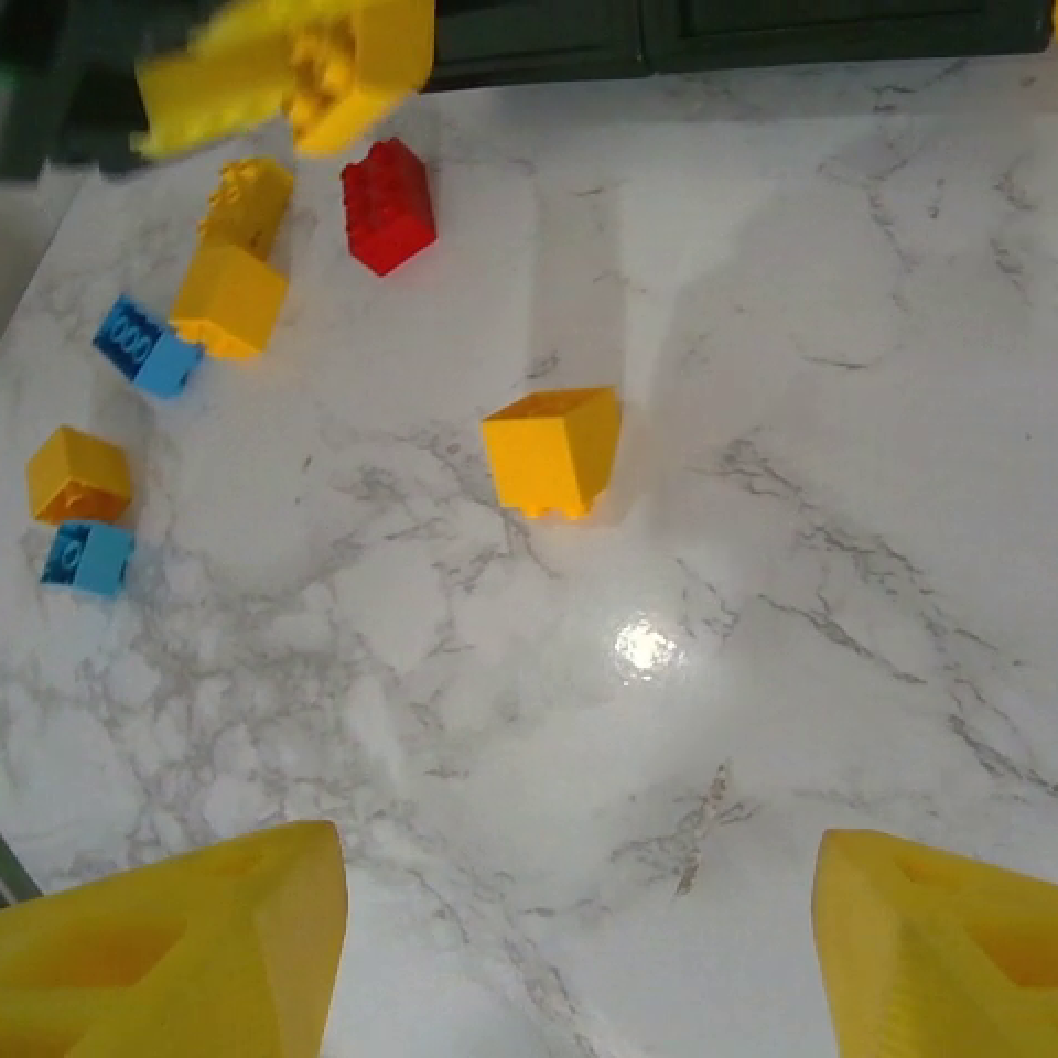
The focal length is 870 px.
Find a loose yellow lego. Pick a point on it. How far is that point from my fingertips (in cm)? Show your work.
Where the fingertips would meet: pixel (580, 871), depth ≈ 9.3 cm
Loose yellow lego: pixel (554, 448), depth ≈ 25.6 cm
Ahead = object depth - fingertip depth = 25.6 - 9.3 = 16.3 cm
Right of the fingertips ≈ -0.7 cm
Down from the fingertips ≈ -6.2 cm
Total distance = sqrt(ahead^2 + right^2 + down^2) = sqrt(16.3^2 + (-0.7)^2 + (-6.2)^2) = 17.5 cm
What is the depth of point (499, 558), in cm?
28.8
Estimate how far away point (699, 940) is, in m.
0.215
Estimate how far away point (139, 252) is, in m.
0.504
